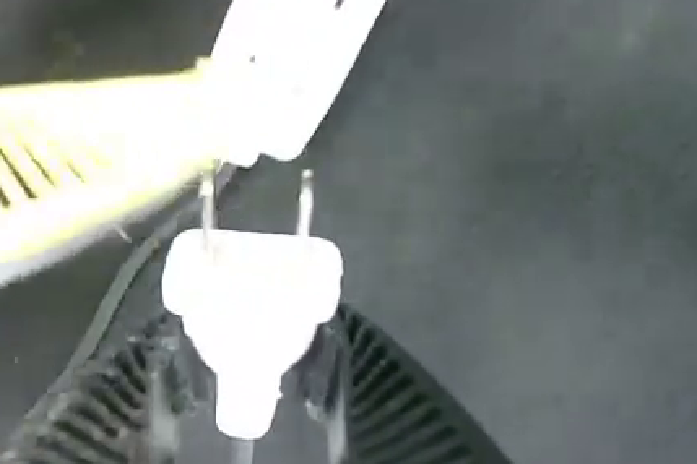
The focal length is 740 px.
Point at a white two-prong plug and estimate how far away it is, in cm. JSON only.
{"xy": [251, 286], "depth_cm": 12.1}
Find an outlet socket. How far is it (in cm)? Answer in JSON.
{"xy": [299, 26], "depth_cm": 16.2}
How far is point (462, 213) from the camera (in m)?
0.20
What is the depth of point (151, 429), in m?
0.10
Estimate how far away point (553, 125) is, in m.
0.19
